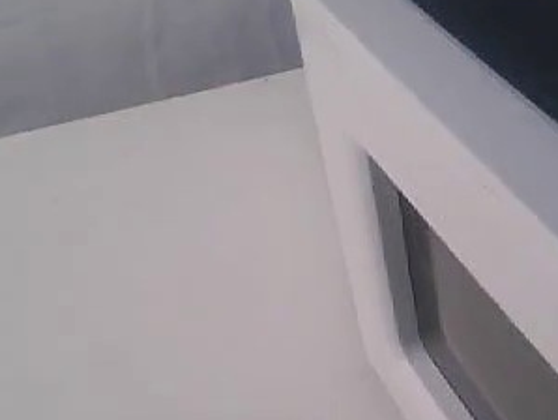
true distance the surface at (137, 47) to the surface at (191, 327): 33.8 centimetres.
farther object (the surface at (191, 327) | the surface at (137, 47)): The surface at (137, 47).
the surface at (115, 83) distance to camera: 86.0 centimetres.
